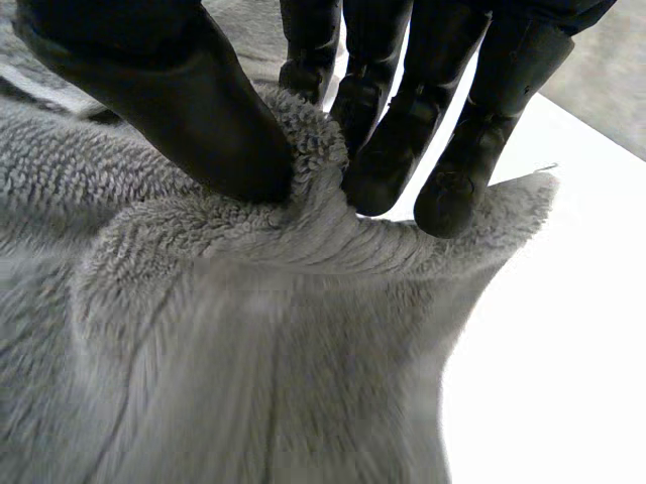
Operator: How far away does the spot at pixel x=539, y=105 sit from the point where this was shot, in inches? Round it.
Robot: 22
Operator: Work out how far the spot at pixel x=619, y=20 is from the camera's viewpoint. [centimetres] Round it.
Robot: 50
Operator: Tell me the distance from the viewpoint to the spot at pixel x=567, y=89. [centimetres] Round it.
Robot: 56
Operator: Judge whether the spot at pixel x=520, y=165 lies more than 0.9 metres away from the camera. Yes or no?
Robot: No.
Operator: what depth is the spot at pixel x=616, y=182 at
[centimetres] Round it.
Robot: 44
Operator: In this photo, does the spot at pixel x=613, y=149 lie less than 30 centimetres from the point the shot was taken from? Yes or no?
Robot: No.
